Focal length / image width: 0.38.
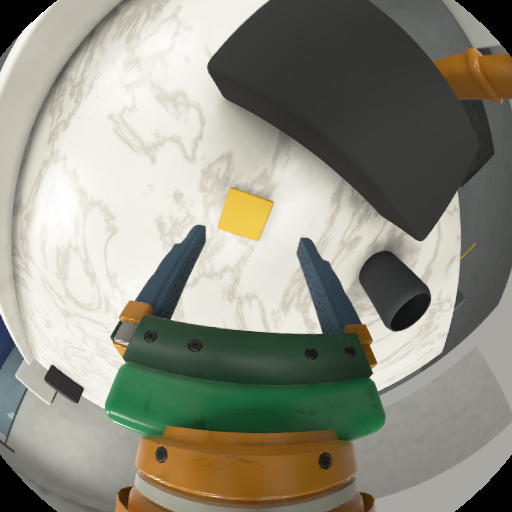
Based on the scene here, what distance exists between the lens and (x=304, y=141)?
0.573 ft

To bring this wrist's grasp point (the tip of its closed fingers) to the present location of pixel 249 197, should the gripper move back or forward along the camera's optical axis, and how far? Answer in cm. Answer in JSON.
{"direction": "forward", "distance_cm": 6.9}

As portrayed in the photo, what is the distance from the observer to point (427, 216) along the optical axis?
0.490 ft

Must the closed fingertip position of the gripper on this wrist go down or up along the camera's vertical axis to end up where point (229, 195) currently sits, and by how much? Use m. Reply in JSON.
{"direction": "up", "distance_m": 0.061}

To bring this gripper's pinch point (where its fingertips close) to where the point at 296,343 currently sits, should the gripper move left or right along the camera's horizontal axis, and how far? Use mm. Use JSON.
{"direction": "right", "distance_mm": 16}

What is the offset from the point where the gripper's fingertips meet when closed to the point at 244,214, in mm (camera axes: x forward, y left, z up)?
(80, 12, 39)

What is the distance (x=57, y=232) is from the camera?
0.257m

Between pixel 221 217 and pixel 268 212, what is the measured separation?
62 millimetres

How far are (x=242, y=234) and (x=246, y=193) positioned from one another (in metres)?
0.056

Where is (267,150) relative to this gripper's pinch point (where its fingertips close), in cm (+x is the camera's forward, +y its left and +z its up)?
(4.6, -1.7, 11.4)

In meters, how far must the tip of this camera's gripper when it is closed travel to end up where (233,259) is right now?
0.128

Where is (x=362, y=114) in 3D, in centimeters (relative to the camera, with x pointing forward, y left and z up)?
(10.9, -8.4, 11.1)

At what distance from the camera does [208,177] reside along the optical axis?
230mm

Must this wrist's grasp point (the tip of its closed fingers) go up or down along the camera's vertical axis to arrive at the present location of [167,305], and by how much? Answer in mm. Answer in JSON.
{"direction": "down", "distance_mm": 38}

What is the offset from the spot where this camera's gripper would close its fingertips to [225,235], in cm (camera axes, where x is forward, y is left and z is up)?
(10.3, 4.0, 1.5)

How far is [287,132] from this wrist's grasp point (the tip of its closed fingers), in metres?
0.127

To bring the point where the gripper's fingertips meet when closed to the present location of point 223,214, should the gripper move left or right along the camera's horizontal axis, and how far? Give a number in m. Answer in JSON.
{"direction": "left", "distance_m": 0.039}

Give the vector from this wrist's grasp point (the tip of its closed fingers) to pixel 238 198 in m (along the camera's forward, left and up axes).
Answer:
(0.069, 0.019, 0.058)

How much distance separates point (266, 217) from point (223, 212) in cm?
5.6

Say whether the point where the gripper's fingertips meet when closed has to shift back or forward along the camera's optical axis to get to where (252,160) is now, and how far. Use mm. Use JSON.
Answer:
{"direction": "forward", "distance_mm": 53}
